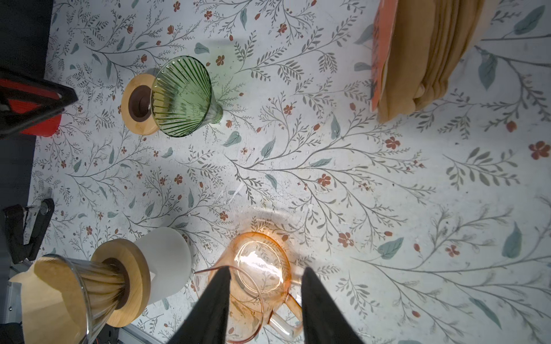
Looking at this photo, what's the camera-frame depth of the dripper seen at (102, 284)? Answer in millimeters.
about 205 millimeters
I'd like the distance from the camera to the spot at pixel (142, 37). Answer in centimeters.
about 37.6 centimeters
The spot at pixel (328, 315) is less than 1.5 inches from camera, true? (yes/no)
no
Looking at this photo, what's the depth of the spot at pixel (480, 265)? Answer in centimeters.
about 20.6 centimeters
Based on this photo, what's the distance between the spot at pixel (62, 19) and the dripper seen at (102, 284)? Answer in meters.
about 0.607 meters
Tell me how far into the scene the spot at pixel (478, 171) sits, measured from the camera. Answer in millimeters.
about 208 millimeters
